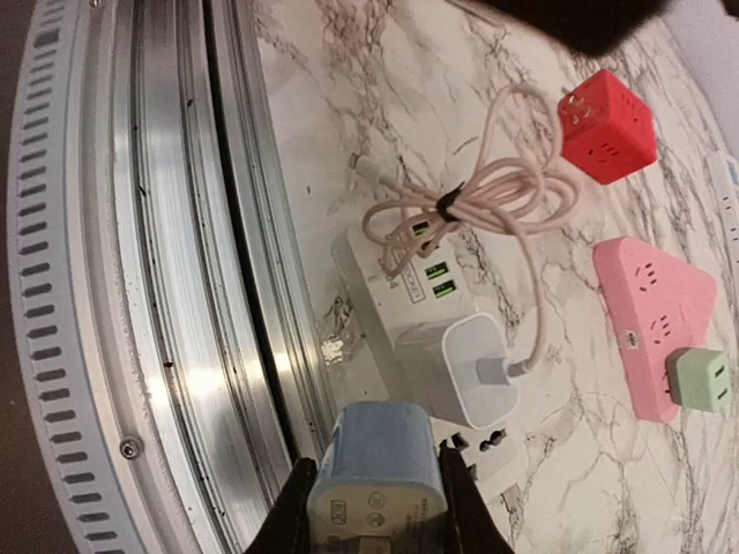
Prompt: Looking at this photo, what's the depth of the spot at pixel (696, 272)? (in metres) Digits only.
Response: 0.248

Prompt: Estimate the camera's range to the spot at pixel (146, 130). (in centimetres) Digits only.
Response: 18.8

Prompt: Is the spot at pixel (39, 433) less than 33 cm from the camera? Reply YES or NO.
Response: YES

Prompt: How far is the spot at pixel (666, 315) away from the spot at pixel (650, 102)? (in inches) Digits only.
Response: 11.4

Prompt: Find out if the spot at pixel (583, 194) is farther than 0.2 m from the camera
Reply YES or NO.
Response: YES

